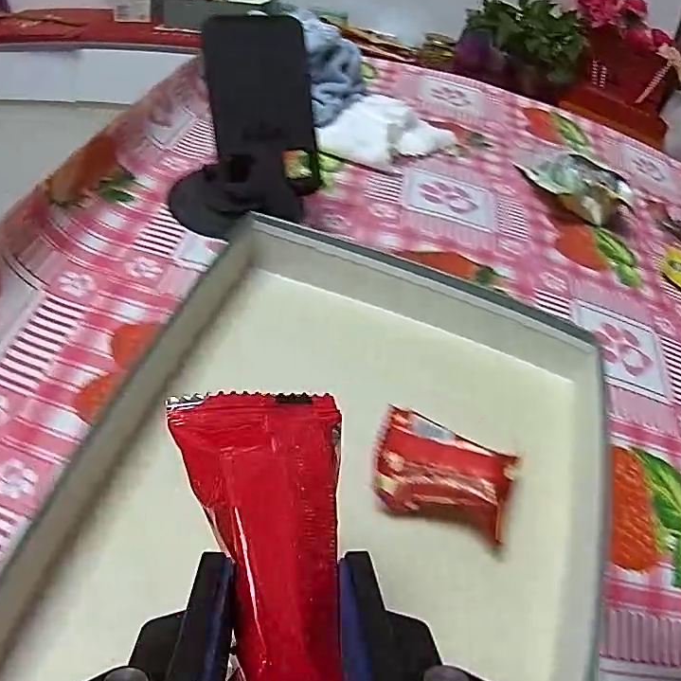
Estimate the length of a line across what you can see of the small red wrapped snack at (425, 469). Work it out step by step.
Actual size ≈ 6.0 cm
Endpoints: (374, 453), (510, 497)
Size in pixels = sqrt((510 - 374)^2 + (497 - 453)^2) = 143 px
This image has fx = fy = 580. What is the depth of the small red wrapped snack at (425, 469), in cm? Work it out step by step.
Depth = focal length * actual size / size in pixels = 580 * 6.0 / 143 = 24.3 cm
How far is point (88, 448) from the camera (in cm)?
21.4
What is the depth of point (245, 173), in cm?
31.6
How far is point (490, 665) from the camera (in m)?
0.206
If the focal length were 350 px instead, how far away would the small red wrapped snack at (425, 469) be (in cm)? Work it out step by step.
Depth = focal length * actual size / size in pixels = 350 * 6.0 / 143 = 14.7 cm
